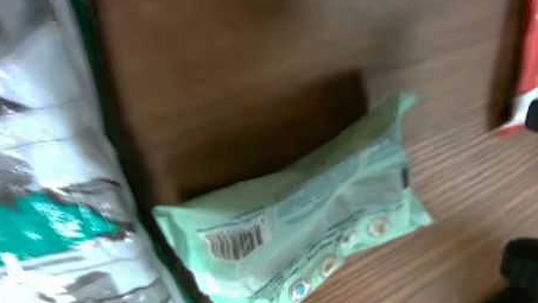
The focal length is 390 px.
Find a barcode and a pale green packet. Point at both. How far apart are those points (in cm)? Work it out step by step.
Barcode: pixel (233, 242), depth ≈ 14.7 cm
Pale green packet: pixel (263, 237), depth ≈ 15.3 cm
Difference in the image plane ≈ 1.1 cm
Depth difference = 15.3 − 14.7 = 0.6 cm
Straight-line distance = √(difference in the image plane² + depth difference²) = √(1.1² + 0.6²) = 1.3 cm
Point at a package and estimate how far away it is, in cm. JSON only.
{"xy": [56, 282], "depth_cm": 12.9}
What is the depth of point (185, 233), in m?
0.142
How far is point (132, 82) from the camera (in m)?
0.130
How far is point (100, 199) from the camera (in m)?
0.124
